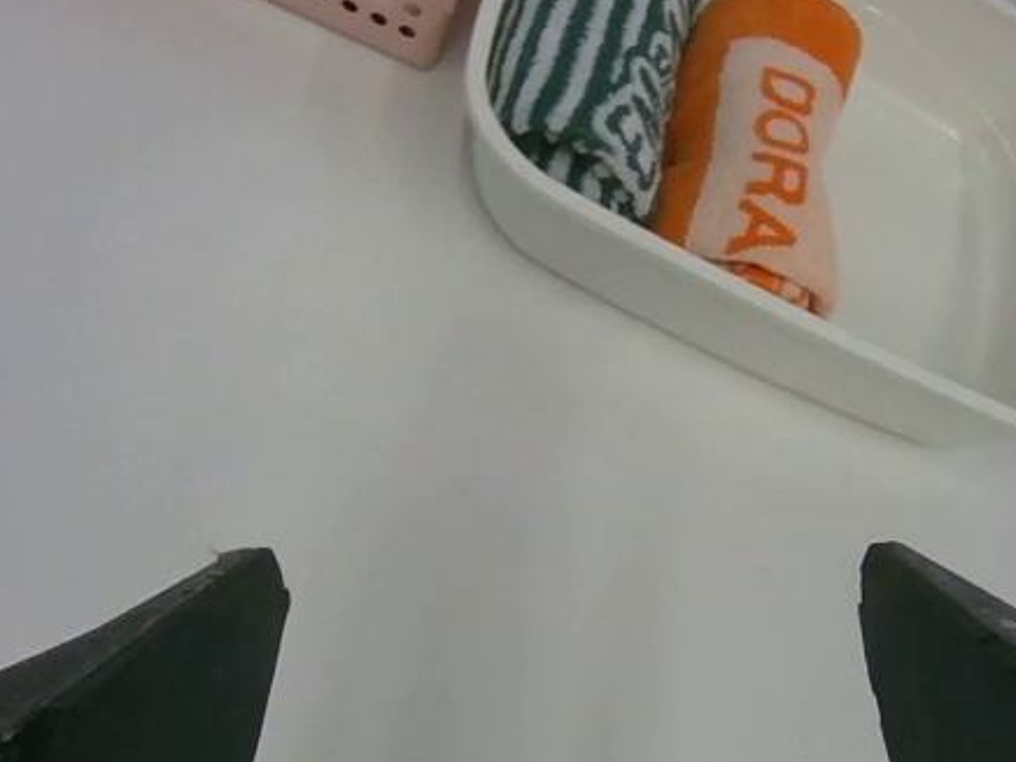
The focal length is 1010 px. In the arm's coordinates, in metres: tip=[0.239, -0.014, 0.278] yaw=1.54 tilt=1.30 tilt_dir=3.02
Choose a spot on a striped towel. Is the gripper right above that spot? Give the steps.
Striped towel: pixel (604, 1)
Where the gripper would land: (350, 756)
Offset right in the image ≈ 0.076 m
Offset up in the image ≈ 0.324 m
Image right, in the arm's axes = (cos(yaw), sin(yaw)) = (cos(1.54), sin(1.54)) = (0.031, 1.000)
Image up, in the arm's axes = (-sin(yaw), cos(yaw)) = (-1.000, 0.031)
Move = offset right · image right + offset up · image up = 0.076 · (0.031, 1.000) + 0.324 · (-1.000, 0.031) = (-0.322, 0.086) m
New position = tip + move = (0.239, -0.014) + (-0.322, 0.086) = (-0.083, 0.072) m
Distance to move = √((-0.322)² + 0.086²) = 0.333 m
Lined up (within 0.02 m)? 0.333 ≥ 0.02, so no
